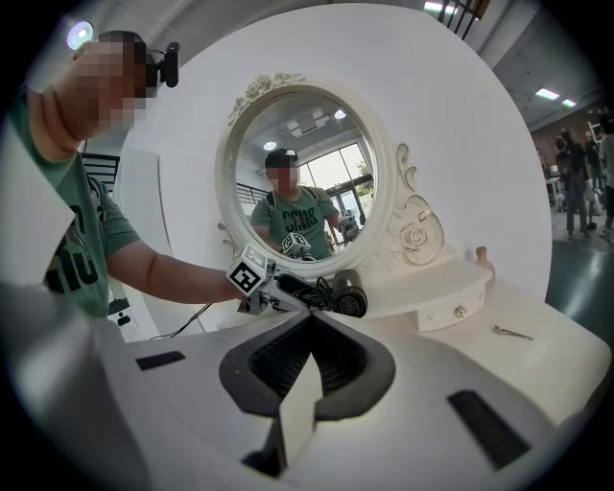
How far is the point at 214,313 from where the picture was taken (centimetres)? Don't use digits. fifty-nine centimetres
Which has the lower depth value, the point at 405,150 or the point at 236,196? the point at 405,150
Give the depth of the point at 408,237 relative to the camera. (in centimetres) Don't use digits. thirty-two centimetres
